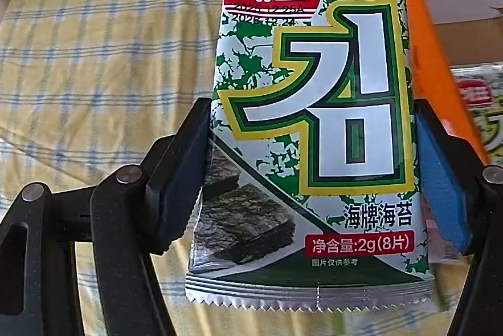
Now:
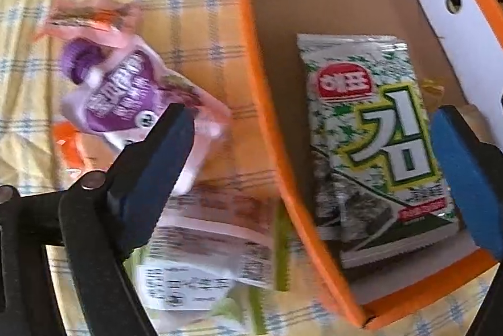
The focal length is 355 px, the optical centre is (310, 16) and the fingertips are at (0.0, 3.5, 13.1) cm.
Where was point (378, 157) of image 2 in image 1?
[499, 148]
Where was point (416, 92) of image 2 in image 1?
out of view
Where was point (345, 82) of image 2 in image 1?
[474, 94]
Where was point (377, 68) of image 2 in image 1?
[494, 84]
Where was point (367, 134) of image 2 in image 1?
[491, 131]
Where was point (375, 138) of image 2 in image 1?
[496, 134]
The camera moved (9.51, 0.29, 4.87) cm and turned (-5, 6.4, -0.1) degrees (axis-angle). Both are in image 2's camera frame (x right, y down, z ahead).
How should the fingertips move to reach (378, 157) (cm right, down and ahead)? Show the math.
In image 1: (499, 148)
Lens distortion: too large to triangulate
Estimated depth ≈ 20.4 cm
Right of the camera ≈ 4.2 cm
Down from the camera ≈ 8.7 cm
Offset = (right, down, depth) − fingertips = (4.2, 8.7, 20.4) − (0.0, 3.5, 13.1) = (4.2, 5.2, 7.3) cm
Between the fingers? no
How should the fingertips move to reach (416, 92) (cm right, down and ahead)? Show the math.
In image 1: out of view, so can't triangulate
Estimated depth ≈ 23.2 cm
Right of the camera ≈ 7.3 cm
Down from the camera ≈ 5.2 cm
Offset = (right, down, depth) − fingertips = (7.3, 5.2, 23.2) − (0.0, 3.5, 13.1) = (7.3, 1.7, 10.1) cm
Between the fingers? no
